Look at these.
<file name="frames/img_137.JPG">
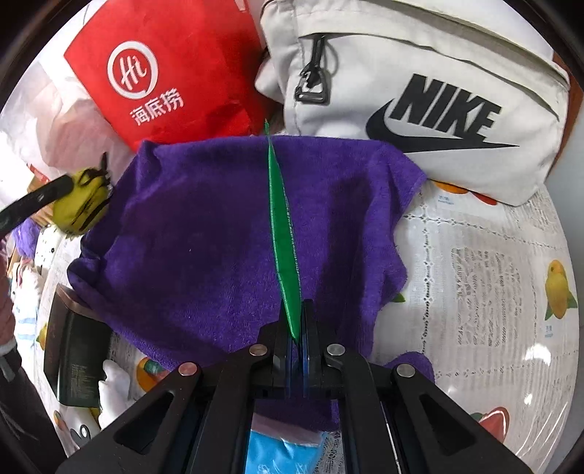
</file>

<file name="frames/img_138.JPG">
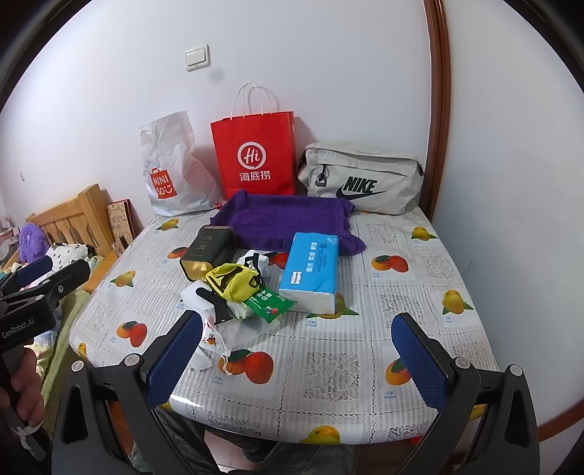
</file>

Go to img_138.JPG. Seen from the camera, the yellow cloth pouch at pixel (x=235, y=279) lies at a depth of 33.4 cm.
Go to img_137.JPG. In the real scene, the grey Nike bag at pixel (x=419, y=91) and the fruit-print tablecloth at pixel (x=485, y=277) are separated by 15.3 cm, point to point.
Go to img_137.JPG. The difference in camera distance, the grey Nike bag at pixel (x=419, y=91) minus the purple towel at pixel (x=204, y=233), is -8.1 cm.
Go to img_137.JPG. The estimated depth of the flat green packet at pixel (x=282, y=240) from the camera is 9.8 cm.
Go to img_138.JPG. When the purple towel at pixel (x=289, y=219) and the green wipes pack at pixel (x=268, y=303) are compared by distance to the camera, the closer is the green wipes pack.
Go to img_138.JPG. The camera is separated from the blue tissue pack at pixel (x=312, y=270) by 36.7 cm.
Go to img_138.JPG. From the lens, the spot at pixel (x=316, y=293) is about 34.0 cm away.
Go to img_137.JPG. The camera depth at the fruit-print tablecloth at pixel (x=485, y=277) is 13.4 cm.
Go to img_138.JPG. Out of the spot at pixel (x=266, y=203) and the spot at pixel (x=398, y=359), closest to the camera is the spot at pixel (x=398, y=359).
